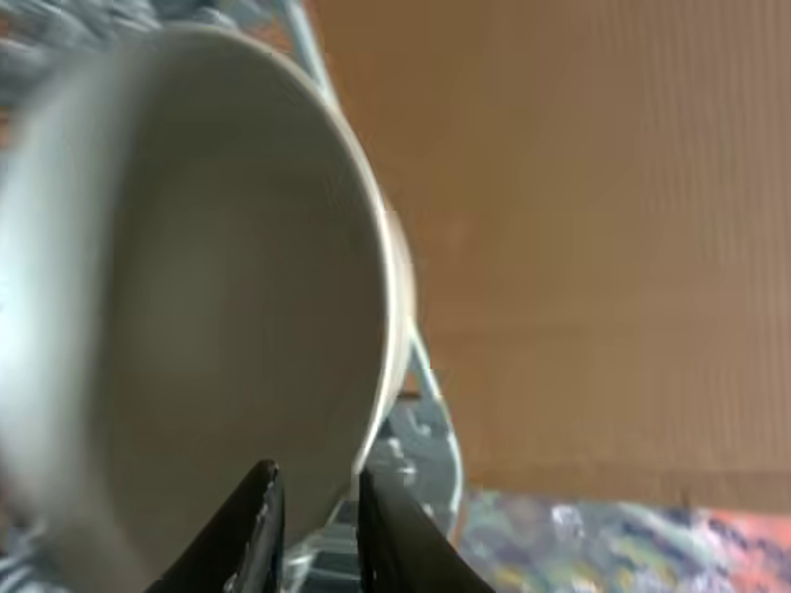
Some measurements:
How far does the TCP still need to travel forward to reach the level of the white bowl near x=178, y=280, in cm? Around 8.3 centimeters.
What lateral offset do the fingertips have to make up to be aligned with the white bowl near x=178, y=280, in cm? Left by 4.5 centimeters.
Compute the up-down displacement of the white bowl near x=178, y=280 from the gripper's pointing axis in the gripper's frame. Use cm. Up by 0.5 centimeters.
